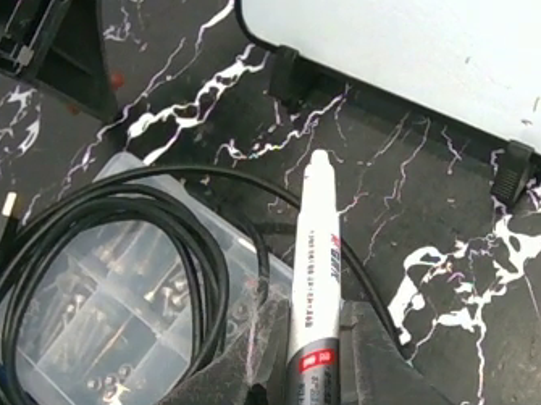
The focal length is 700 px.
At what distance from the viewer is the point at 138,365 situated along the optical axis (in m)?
0.364

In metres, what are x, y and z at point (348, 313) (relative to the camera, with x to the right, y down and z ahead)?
(0.015, 0.021, 0.130)

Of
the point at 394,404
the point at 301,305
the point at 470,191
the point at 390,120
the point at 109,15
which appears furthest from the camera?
the point at 109,15

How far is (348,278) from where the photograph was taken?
0.383 metres

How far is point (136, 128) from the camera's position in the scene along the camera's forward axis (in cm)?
48.2

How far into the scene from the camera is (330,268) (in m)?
0.146

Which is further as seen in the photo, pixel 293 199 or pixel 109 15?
pixel 109 15

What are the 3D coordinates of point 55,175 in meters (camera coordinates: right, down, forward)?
(-0.142, -0.018, 0.492)

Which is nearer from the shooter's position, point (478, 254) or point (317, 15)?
point (478, 254)

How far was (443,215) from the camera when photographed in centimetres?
37.6

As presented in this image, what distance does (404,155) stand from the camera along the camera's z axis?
1.310ft

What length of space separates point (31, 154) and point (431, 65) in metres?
0.290

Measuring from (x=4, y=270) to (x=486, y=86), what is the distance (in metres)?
0.275

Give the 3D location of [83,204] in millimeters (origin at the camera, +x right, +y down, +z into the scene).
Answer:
(-101, 1, 399)

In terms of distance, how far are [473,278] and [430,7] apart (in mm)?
140

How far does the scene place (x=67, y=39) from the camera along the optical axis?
42.5 cm

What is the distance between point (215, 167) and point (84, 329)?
0.113m

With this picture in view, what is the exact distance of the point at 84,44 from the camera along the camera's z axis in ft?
1.431

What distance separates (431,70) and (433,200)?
7.1 centimetres

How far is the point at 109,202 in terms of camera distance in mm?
388

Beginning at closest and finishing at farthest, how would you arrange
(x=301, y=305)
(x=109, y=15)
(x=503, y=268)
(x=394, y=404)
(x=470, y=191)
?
1. (x=394, y=404)
2. (x=301, y=305)
3. (x=503, y=268)
4. (x=470, y=191)
5. (x=109, y=15)

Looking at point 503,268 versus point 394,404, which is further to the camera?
point 503,268

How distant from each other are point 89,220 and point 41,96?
0.172m
